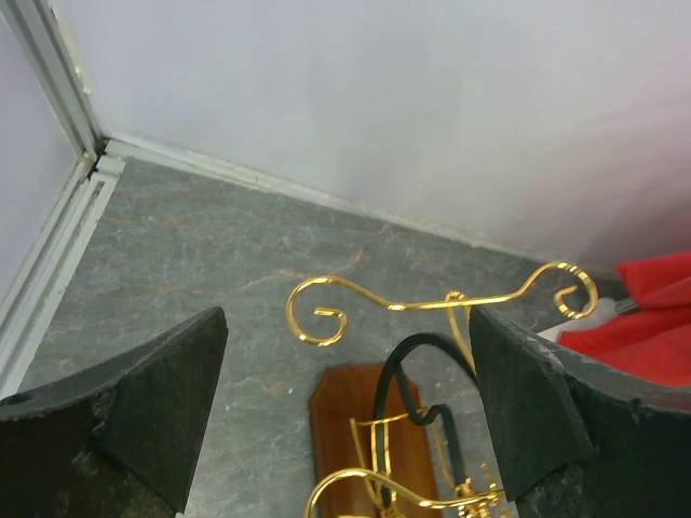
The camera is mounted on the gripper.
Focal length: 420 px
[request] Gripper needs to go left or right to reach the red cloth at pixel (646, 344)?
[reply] That's right.
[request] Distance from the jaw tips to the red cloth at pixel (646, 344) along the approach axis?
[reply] I'd say 5.1 inches.
